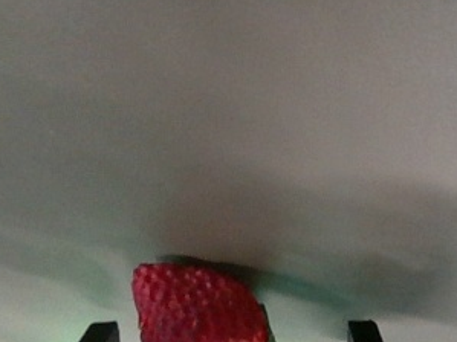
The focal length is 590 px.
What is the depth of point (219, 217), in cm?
13.7
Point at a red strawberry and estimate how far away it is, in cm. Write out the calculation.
Location: (205, 336)
Endpoints: (141, 340), (266, 318)
Apparent size = √((266 - 141)² + (340 - 318)²) = 127 px
Real size ≈ 3.0 cm
Depth = focal length · real size / apparent size = 590 · 3.0 / 127 = 13.9 cm
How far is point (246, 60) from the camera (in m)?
0.10
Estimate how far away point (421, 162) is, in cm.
11.4
